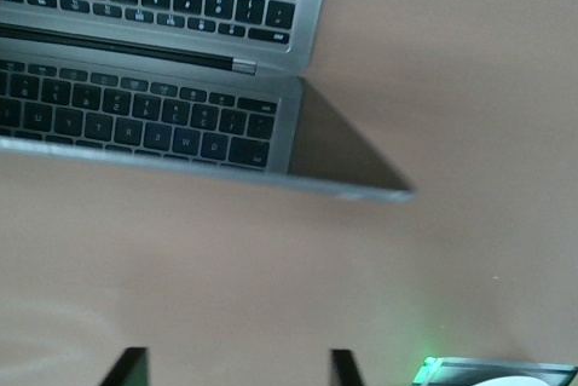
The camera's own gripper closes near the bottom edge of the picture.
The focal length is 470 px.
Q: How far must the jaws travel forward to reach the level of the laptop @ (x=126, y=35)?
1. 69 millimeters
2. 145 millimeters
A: 2
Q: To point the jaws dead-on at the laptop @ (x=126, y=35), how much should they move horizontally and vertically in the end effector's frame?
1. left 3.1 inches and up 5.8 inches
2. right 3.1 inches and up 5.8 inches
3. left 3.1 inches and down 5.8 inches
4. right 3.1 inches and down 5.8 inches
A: 1
